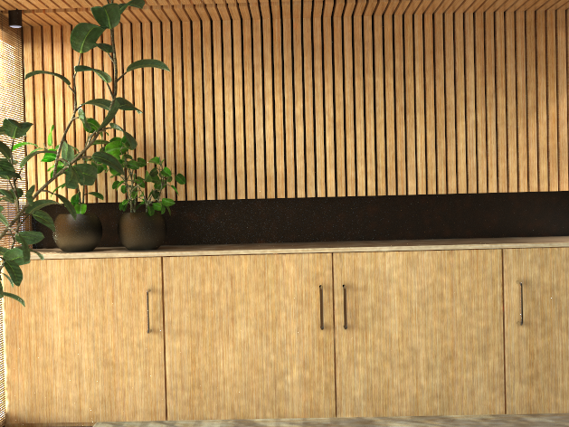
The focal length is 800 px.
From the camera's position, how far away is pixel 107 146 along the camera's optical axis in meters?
6.10

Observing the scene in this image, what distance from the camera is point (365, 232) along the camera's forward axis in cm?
659

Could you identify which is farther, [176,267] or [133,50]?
[133,50]

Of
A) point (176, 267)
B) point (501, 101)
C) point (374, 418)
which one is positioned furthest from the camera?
point (501, 101)

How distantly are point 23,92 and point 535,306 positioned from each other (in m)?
4.27

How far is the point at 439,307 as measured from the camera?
5.79 metres

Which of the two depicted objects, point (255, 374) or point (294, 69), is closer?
point (255, 374)

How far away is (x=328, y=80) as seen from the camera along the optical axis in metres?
6.38

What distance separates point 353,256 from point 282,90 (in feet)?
5.32

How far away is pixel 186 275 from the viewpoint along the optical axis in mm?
5811

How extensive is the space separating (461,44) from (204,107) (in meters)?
2.09

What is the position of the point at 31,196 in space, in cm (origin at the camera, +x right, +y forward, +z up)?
(-119, 374, 8)

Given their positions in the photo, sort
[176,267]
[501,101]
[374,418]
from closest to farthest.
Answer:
1. [374,418]
2. [176,267]
3. [501,101]

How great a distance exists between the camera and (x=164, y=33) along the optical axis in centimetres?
638

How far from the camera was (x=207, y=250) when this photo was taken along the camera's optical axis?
232 inches

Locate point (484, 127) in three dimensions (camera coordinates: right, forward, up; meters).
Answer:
(1.58, 6.37, 0.68)

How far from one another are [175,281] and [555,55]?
3.56m

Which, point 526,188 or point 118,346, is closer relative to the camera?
point 118,346

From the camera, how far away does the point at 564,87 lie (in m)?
6.35

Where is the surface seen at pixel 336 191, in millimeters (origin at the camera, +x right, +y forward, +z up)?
(422, 6593, 182)

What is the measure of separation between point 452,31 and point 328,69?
3.35 ft

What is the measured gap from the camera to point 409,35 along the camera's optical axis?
250 inches

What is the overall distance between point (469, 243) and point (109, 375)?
2791 mm
